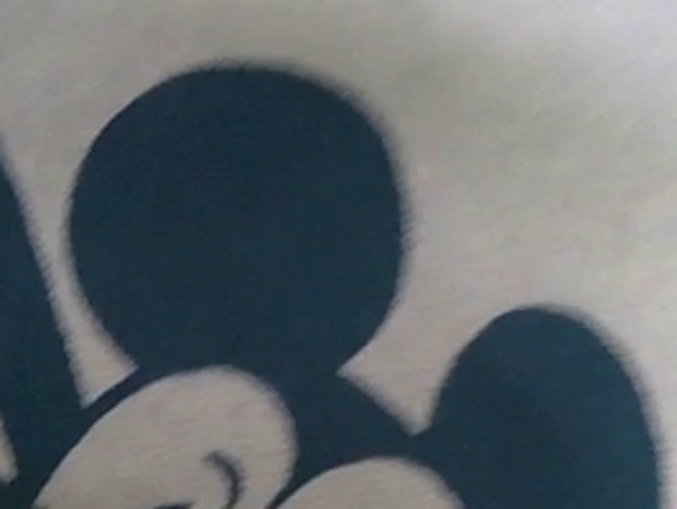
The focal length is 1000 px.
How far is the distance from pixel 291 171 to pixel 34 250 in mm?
23

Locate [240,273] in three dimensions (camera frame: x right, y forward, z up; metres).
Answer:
(-0.009, 0.087, -0.002)

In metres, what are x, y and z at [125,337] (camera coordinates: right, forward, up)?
(-0.018, 0.084, -0.007)

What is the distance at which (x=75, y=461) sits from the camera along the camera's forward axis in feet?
0.28

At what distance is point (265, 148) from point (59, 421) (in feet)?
0.10

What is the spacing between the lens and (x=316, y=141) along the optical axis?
0.09m

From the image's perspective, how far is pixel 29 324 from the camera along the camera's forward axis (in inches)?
3.22

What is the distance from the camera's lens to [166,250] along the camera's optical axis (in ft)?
0.28

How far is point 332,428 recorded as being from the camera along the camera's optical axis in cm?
9.1

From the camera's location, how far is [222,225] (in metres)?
0.09

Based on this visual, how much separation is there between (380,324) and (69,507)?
0.03 meters

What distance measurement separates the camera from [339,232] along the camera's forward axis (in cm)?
8.9

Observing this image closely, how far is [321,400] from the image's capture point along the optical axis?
0.09m

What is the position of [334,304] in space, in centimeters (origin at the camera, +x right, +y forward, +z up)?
(0.0, 9.0, -0.5)

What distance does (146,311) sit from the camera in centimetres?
8.4
